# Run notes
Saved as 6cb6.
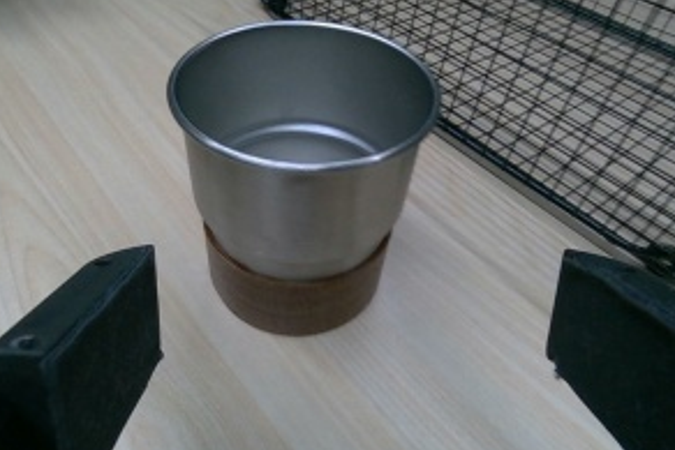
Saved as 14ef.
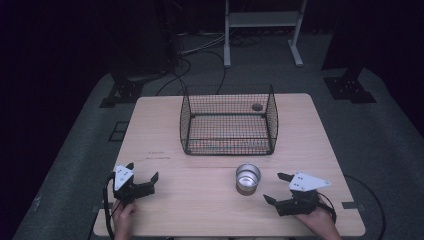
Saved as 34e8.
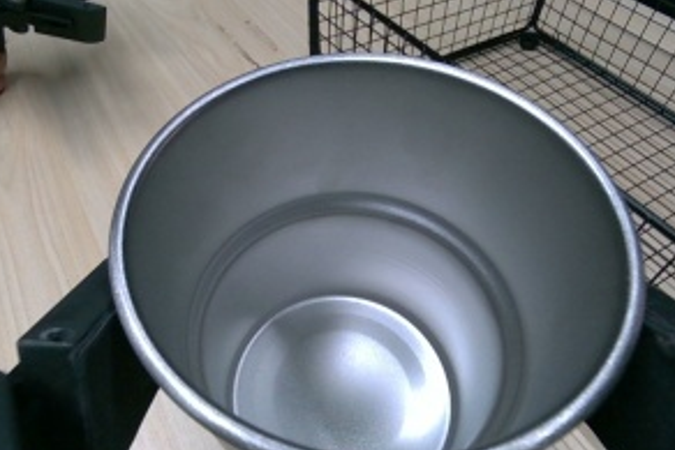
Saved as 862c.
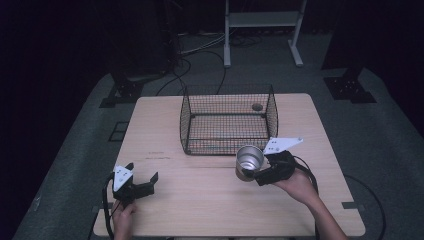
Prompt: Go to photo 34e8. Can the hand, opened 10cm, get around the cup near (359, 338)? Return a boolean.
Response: true

